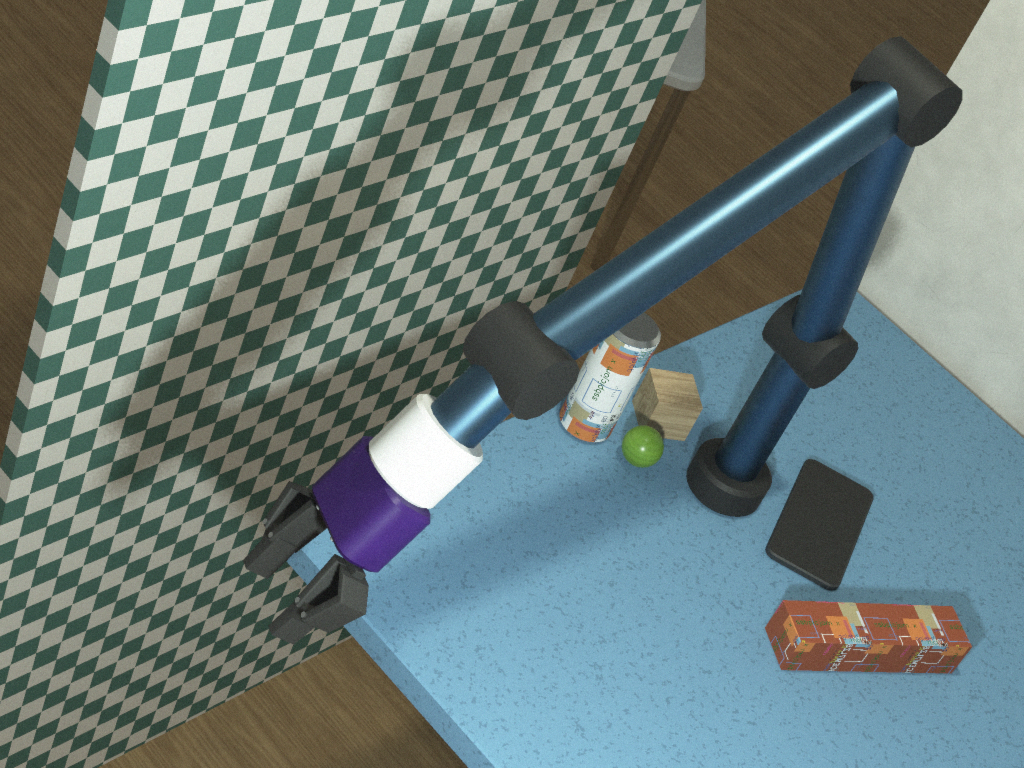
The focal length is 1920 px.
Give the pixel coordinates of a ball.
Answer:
(642,446)

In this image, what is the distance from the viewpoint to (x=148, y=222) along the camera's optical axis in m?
1.755

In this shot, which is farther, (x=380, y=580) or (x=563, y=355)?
(x=380, y=580)

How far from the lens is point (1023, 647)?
1812mm

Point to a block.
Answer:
[668,403]

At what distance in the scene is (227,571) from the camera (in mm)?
2368

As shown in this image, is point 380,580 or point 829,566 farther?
point 829,566

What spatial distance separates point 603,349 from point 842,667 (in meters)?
0.355

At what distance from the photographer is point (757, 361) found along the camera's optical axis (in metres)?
1.994

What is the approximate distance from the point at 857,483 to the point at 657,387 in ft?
0.755

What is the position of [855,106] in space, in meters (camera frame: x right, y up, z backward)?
(0.258, 0.208, -1.441)

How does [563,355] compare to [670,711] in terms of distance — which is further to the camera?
[670,711]

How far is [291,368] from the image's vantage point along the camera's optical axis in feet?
6.976

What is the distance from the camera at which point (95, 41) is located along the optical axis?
363.7 cm

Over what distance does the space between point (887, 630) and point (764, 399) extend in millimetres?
232

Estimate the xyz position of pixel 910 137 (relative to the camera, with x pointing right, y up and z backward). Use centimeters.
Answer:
(30.3, 18.7, -145.9)

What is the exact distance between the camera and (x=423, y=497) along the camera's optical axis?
1377 mm

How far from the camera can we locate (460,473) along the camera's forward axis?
137.7cm

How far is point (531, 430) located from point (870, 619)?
355mm
